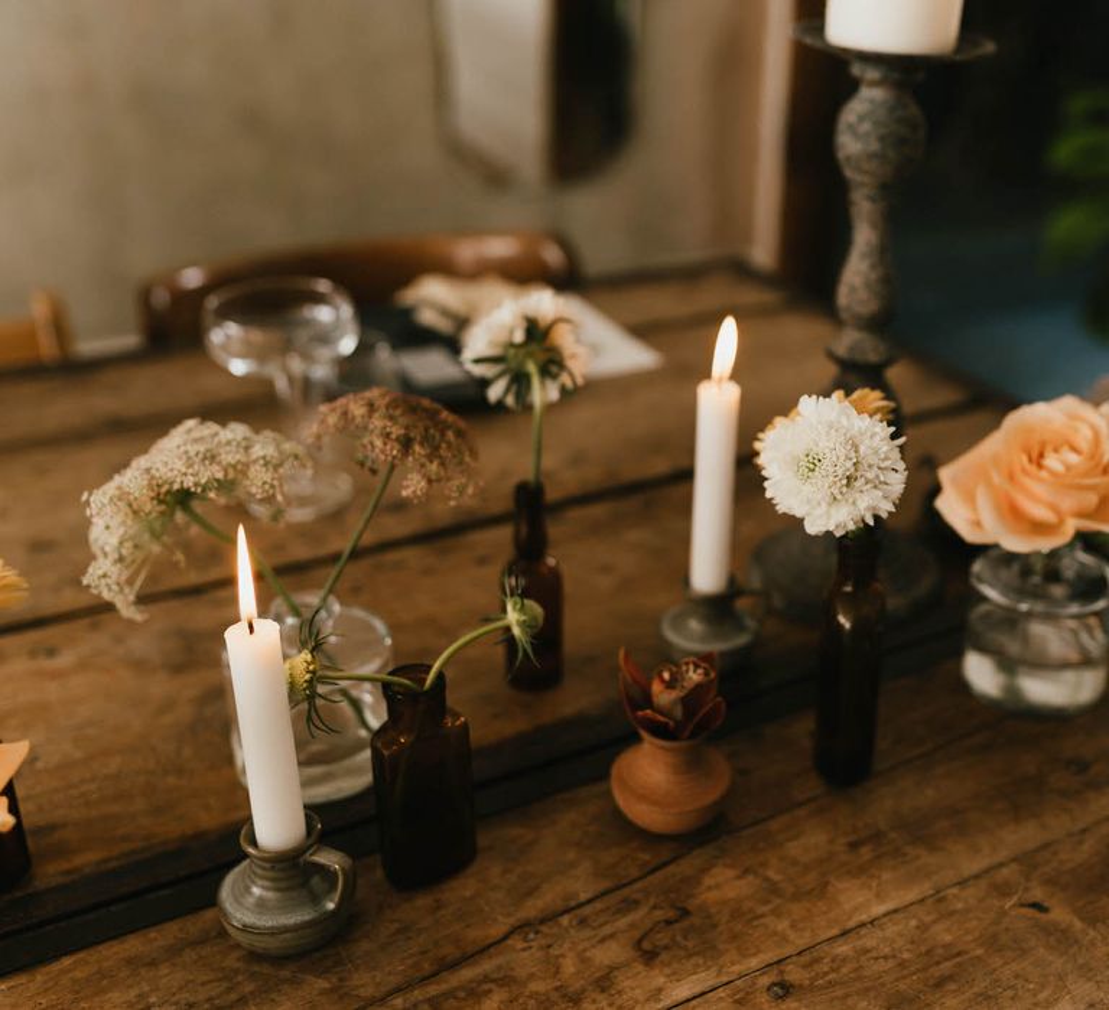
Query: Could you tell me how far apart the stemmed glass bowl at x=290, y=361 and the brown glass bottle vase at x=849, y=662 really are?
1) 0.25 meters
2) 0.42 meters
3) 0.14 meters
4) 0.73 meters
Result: 2
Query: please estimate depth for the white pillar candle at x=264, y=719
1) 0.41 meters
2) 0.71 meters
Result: 2
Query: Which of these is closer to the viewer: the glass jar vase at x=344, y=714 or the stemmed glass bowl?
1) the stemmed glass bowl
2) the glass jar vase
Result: 2
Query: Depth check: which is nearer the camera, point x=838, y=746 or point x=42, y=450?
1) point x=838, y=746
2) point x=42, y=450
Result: 1
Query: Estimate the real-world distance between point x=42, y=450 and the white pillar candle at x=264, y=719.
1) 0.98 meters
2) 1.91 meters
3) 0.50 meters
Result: 3
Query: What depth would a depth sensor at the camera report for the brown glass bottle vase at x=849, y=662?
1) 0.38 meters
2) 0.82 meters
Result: 2
